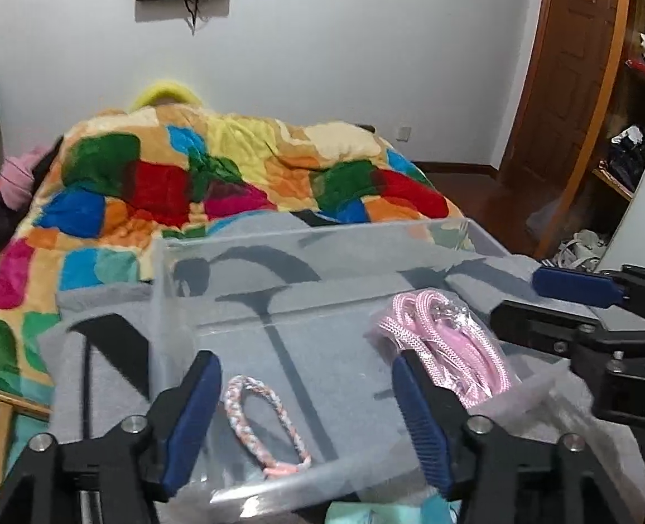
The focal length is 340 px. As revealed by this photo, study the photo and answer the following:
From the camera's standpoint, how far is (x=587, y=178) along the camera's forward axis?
1087mm

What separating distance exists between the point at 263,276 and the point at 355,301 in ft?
0.28

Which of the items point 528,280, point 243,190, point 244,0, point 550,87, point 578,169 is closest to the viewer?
point 528,280

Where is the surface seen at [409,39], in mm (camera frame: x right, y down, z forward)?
(480, -1195, 1525)

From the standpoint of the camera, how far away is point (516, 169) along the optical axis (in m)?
2.07

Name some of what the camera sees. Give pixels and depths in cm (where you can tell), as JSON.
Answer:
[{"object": "bagged pink rope", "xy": [448, 351]}, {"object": "mint tube", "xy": [386, 521], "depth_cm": 13.6}, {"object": "clear plastic bin", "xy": [308, 256]}, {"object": "braided pastel bracelet", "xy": [264, 429]}, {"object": "patchwork quilt", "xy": [225, 189], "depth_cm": 67.0}, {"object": "wardrobe", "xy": [643, 77]}]

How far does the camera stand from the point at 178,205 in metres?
0.61

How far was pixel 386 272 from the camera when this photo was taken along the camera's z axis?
0.29 m

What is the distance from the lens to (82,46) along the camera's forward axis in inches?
39.18

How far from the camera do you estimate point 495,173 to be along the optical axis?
2.29 metres

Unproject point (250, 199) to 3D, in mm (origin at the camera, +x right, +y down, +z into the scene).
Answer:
(-144, -126, 673)

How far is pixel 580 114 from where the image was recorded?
4.772ft

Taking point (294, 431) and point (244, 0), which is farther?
point (244, 0)

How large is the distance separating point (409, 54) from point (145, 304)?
1876mm

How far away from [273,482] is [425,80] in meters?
2.07

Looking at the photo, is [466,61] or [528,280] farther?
[466,61]

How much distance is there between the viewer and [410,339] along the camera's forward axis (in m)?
0.22

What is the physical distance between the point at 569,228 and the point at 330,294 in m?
1.51
